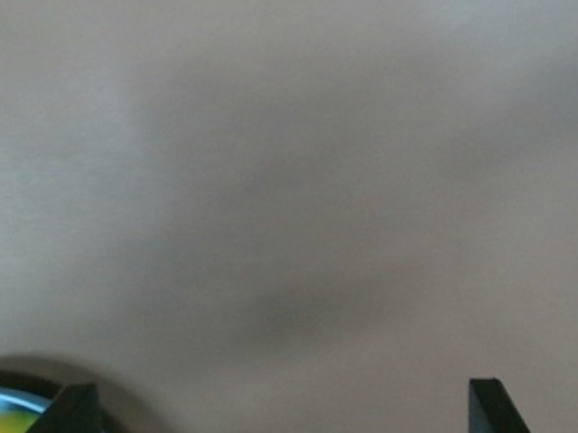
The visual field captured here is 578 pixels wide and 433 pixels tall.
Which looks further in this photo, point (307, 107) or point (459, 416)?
point (459, 416)

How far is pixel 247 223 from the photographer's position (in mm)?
312

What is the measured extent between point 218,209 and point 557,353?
18.0 cm

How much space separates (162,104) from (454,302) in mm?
171

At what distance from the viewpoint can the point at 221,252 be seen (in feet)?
1.048

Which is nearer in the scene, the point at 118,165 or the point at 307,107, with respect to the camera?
the point at 307,107

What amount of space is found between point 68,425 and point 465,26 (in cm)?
21.8

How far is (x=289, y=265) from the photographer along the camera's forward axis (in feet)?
1.033

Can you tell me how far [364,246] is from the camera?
305 millimetres

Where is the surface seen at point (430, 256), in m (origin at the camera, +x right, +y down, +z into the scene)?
(0.068, 0.019, 0.300)

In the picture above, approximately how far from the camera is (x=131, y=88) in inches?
11.89

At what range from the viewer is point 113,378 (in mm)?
353

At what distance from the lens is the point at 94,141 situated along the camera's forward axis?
314 mm

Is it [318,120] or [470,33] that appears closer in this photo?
[470,33]

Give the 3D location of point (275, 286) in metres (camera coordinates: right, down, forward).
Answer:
(-0.006, 0.035, 0.320)

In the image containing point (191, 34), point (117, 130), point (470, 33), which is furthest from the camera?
point (117, 130)

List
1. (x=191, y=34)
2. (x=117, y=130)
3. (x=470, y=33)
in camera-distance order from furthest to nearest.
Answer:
(x=117, y=130), (x=191, y=34), (x=470, y=33)

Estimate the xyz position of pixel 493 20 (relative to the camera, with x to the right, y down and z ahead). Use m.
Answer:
(0.089, -0.086, 0.262)

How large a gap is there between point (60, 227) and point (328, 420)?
172mm

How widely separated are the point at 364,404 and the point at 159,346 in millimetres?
112

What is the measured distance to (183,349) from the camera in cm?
34.0

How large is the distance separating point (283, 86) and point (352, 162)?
0.158ft

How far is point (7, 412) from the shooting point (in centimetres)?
34.6
